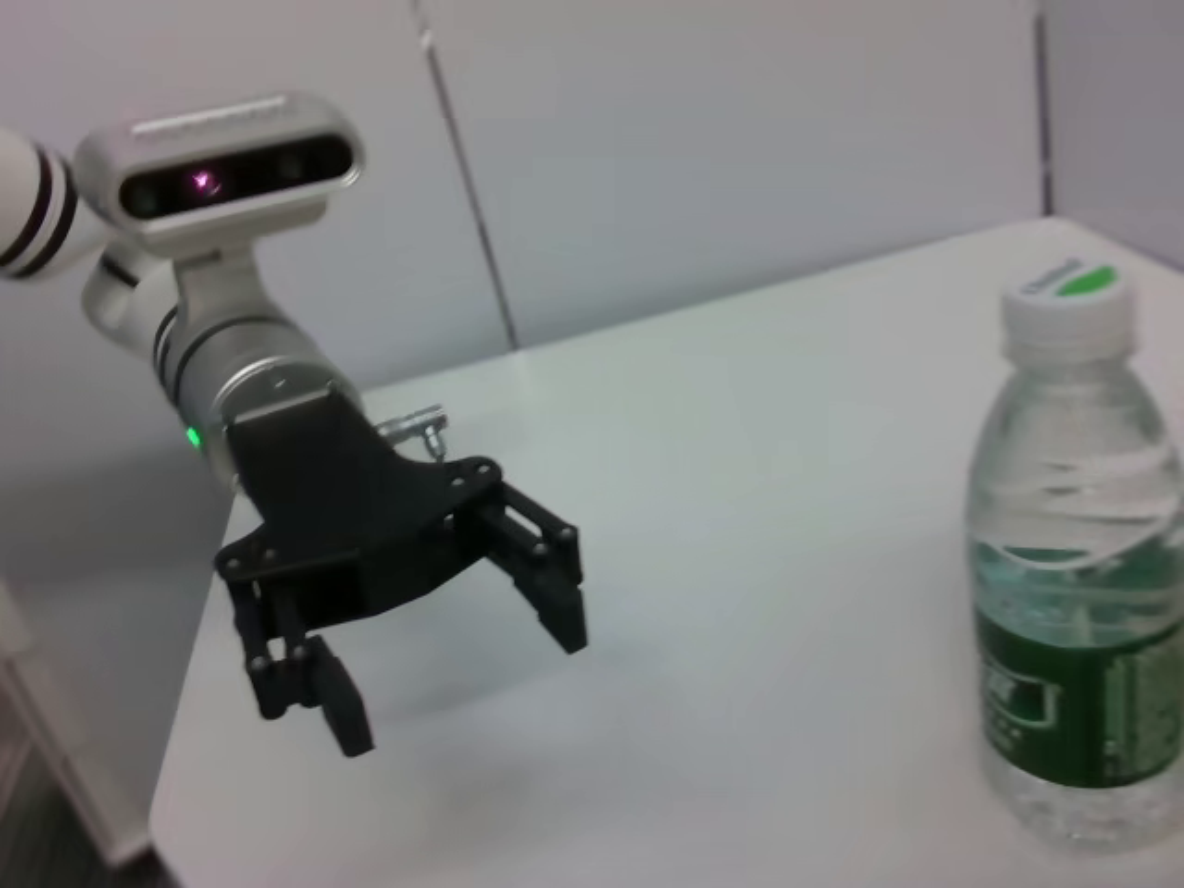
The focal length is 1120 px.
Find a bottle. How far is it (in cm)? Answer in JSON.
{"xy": [1083, 629], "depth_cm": 30.4}
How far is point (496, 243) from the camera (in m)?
0.792
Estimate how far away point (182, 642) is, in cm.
87.1
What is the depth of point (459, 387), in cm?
76.2
